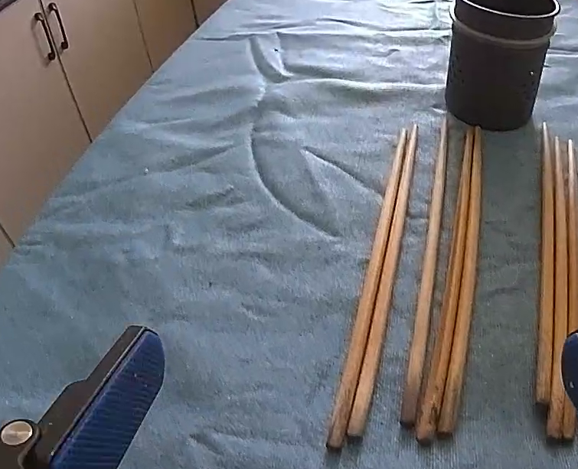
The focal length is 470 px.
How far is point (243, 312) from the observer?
0.826ft

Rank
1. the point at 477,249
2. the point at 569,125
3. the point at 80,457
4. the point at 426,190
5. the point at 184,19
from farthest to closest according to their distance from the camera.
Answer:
the point at 184,19 → the point at 569,125 → the point at 426,190 → the point at 477,249 → the point at 80,457

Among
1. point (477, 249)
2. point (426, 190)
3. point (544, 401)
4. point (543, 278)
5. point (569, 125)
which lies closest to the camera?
point (544, 401)

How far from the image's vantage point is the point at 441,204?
0.280 metres

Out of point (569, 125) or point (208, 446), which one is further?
point (569, 125)

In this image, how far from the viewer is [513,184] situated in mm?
291

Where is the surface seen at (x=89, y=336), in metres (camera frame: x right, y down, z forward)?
(-0.116, 0.059, 0.251)

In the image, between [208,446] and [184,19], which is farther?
[184,19]

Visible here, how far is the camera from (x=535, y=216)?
0.882 ft

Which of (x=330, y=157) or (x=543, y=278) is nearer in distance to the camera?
(x=543, y=278)

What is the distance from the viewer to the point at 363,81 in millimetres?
400

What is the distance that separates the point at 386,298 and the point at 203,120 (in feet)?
0.754

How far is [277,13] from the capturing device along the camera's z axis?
1.770 feet

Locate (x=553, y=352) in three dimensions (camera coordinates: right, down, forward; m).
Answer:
(0.127, 0.061, 0.200)

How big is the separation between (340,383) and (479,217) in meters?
0.136

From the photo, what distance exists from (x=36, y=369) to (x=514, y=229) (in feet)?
0.976

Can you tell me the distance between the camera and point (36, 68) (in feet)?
3.138

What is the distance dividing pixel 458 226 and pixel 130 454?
21.9 centimetres

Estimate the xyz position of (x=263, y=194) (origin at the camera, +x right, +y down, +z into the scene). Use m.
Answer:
(-0.017, -0.026, 0.314)

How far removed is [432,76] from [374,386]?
11.76 inches

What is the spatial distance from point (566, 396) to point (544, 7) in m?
0.278

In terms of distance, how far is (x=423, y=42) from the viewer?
44.6 centimetres

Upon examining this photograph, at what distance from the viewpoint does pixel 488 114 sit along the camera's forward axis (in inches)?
12.69
